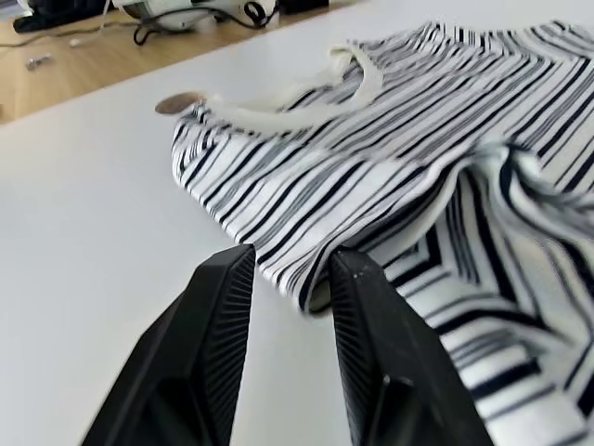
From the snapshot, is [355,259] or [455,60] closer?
[355,259]

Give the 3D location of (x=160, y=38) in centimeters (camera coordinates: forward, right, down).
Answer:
(45.1, -22.1, -32.0)

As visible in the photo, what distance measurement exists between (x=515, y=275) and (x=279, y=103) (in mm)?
181

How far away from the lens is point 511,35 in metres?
0.26

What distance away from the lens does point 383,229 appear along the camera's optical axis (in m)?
0.10

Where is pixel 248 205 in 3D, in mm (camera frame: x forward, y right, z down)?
(134, -24, -15)

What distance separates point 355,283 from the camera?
6.9 cm

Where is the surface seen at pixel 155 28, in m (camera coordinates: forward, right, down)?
(0.467, -0.237, -0.349)

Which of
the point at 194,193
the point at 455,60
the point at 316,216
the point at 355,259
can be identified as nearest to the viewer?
the point at 355,259

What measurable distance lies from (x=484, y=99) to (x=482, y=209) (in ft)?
0.37

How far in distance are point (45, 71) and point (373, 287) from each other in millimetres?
585

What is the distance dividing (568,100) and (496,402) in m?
0.20

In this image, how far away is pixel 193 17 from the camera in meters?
0.44

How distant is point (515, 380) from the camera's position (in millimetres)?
81

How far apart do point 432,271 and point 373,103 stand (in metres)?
0.14

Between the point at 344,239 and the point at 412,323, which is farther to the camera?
the point at 344,239

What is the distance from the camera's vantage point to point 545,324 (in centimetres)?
9.0

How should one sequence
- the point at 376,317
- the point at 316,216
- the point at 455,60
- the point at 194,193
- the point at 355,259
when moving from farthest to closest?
the point at 455,60 → the point at 194,193 → the point at 316,216 → the point at 355,259 → the point at 376,317

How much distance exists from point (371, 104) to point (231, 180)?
12.2cm

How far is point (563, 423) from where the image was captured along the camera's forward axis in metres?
0.07

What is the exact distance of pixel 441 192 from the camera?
0.11m

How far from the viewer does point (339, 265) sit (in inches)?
3.14
